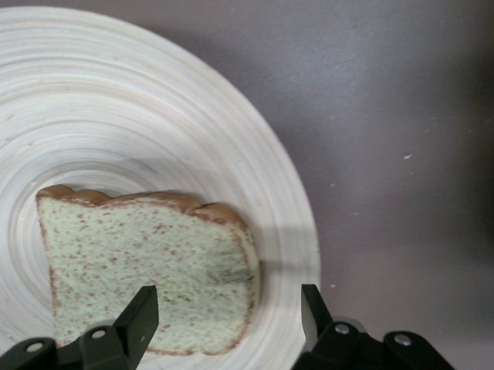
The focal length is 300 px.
- Say which of the plate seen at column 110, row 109 and the bread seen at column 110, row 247 is closer to the gripper's fingertips.
- the bread
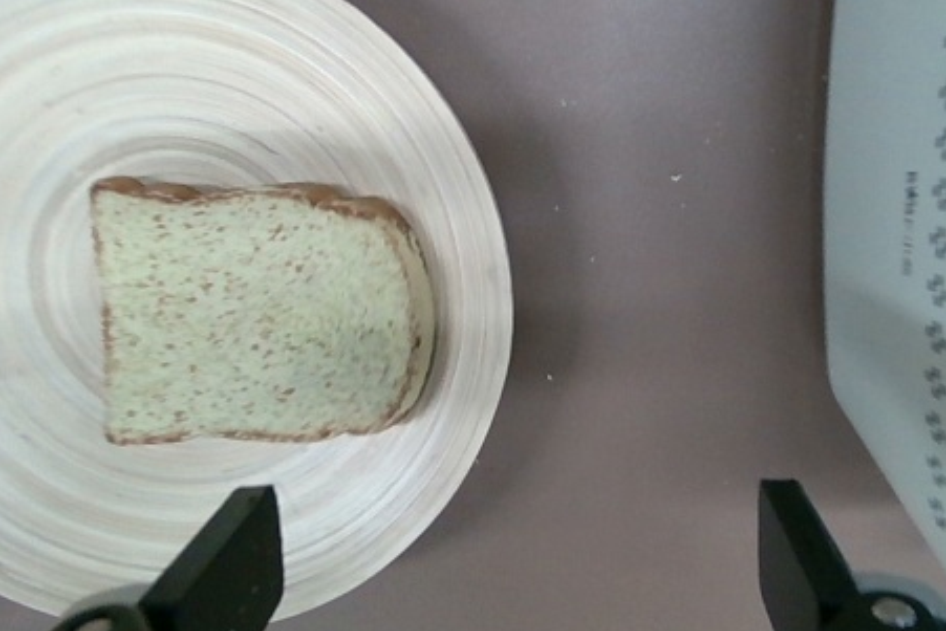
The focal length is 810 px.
- Say which of the bread and the plate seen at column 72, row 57 is closer to the gripper's fingertips.
- the bread
